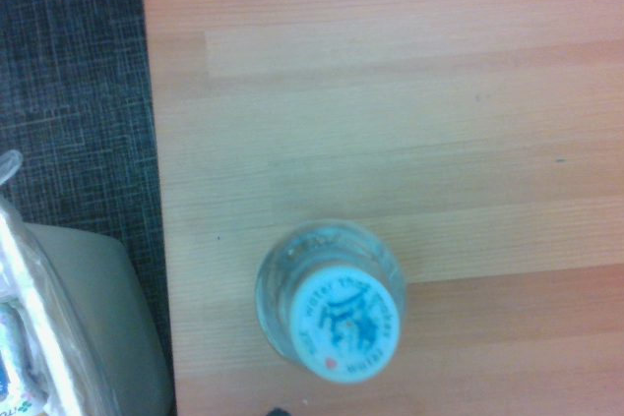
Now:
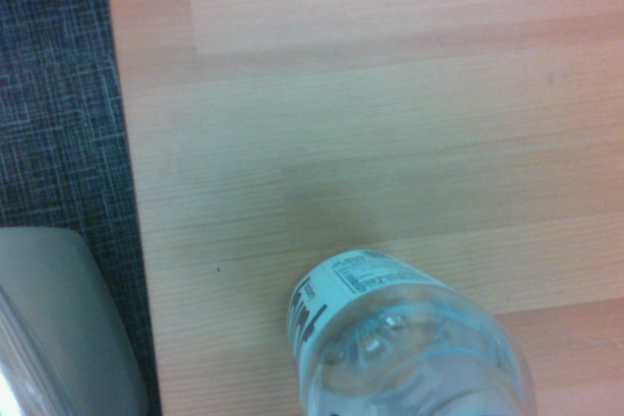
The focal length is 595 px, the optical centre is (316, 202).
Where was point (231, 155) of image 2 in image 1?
[231, 152]
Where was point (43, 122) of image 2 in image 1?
[96, 145]
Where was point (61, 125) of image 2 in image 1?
[111, 148]
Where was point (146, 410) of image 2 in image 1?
[171, 400]
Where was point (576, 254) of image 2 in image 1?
[500, 235]
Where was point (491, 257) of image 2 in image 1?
[431, 235]
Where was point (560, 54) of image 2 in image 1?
[487, 79]
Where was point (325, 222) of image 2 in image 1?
[301, 204]
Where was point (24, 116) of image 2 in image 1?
[79, 140]
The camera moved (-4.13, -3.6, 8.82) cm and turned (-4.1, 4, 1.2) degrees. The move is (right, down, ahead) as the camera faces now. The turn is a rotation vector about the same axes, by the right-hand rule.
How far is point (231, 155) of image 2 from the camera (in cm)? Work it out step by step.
Match in image 1: (231, 152)
Lens distortion: small
With the camera's turn undone = (231, 152) rotated by (4.1, -4, -1.2) degrees = (186, 110)
Disparity in x = 186 - 231 = -45 px
Pixels from centre = 186 - 316 = -130 px
Depth = (focal length * move right - pixels from centre * move ahead) / disparity = (595 * (-4.13) - (-130) * 8.82) / (-45) = (-2457.35 - (-1146.6)) / (-45) = -1310.75 / (-45) = 29.1 cm
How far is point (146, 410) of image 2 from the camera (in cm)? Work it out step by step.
Match in image 1: (171, 400)
Lens distortion: small
With the camera's turn undone = (171, 400) rotated by (4.1, -4, -1.2) degrees = (134, 360)
Disparity in y = 360 - 410 = -50 px
Pixels from centre = 360 - 202 = 158 px
Depth = (focal length * move down - pixels from centre * move ahead) / disparity = (595 * (-3.6) - 158 * 8.82) / (-50) = (-2142 - 1393.56) / (-50) = -3535.56 / (-50) = 70.7 cm
